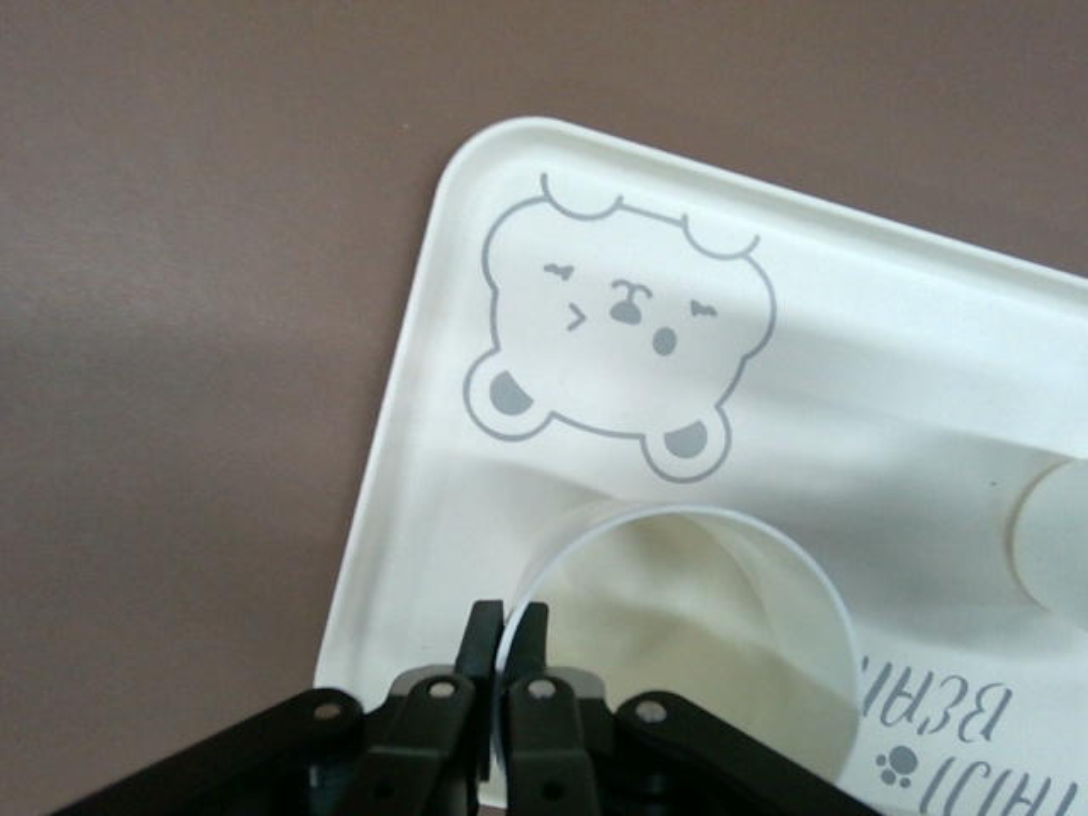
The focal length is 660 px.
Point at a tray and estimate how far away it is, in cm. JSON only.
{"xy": [640, 322], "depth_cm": 22.2}
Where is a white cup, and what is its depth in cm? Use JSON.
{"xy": [692, 602], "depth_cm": 21.3}
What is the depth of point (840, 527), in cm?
23.1
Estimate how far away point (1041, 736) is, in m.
0.241
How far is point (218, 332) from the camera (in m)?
0.214
